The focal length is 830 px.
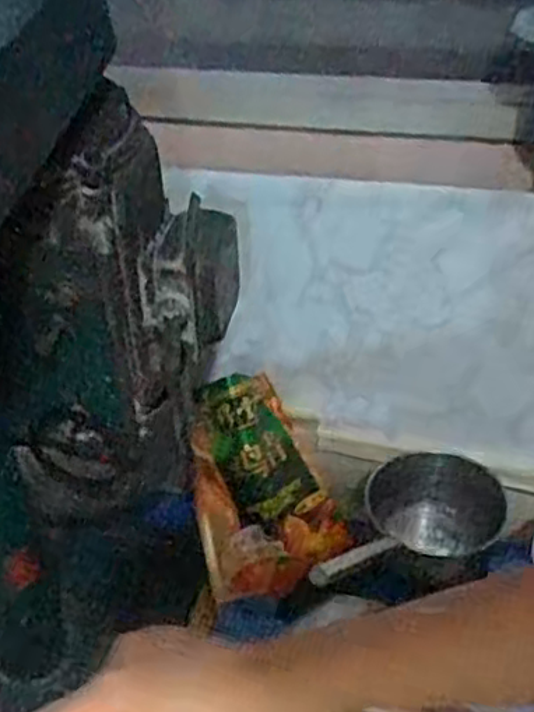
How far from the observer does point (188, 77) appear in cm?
103.4

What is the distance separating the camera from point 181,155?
101.2 cm

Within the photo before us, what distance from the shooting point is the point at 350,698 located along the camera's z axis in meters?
0.394

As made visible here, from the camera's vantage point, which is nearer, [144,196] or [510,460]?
[144,196]

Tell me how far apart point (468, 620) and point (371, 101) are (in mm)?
632

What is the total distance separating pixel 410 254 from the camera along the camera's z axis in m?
0.884

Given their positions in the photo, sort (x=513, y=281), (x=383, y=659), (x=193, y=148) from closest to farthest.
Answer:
(x=383, y=659), (x=513, y=281), (x=193, y=148)

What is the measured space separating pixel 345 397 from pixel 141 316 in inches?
14.35

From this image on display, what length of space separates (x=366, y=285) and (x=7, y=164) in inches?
16.65

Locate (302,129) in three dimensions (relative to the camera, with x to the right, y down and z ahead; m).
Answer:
(0.039, -0.251, 0.957)

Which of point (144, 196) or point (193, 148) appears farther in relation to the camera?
point (193, 148)

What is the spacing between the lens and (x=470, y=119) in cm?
88.3

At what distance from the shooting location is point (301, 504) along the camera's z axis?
37.07 inches

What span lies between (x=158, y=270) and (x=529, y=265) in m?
0.386

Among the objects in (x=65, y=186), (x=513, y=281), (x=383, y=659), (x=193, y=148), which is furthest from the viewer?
(x=193, y=148)

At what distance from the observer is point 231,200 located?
0.887 metres

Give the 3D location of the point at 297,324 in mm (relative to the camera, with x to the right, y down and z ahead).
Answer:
(34, -35, 967)

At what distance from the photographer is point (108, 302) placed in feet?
2.328

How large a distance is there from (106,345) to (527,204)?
41.5 cm

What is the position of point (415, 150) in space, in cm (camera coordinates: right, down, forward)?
(16.2, -22.3, 94.2)

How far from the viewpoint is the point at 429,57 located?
1024 millimetres

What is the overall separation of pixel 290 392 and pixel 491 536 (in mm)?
313
